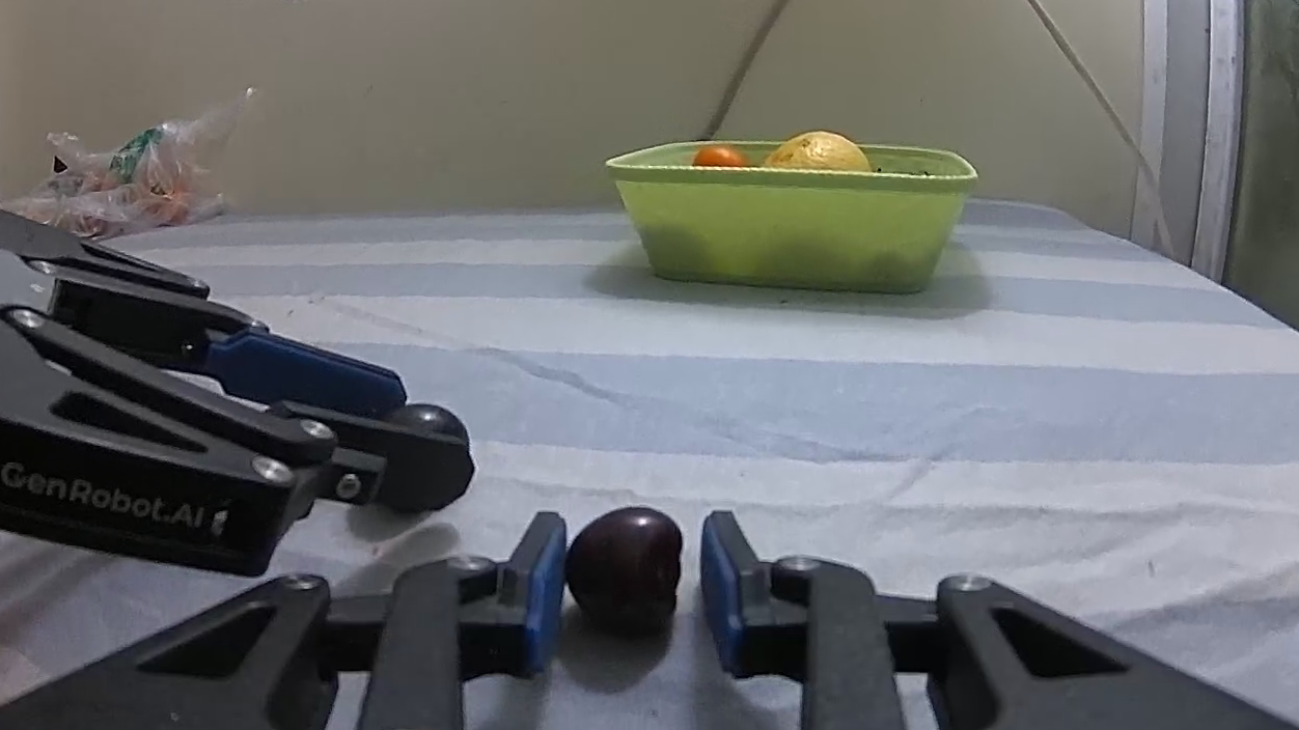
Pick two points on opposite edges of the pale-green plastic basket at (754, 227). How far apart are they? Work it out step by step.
True size ≈ 14.5 cm
Edges: (628, 210), (957, 221)
Size in pixels = √((957 − 628)² + (221 − 210)²) = 329 px
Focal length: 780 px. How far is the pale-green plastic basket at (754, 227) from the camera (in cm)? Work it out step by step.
Distance = focal length × true size ÷ size in pixels = 780 × 14.5 ÷ 329 = 34.4 cm
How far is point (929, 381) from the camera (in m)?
0.239
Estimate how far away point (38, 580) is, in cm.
15.0
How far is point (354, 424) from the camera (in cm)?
15.3
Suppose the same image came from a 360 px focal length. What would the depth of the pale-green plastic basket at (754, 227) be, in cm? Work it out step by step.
Distance = focal length × true size ÷ size in pixels = 360 × 14.5 ÷ 329 = 15.9 cm
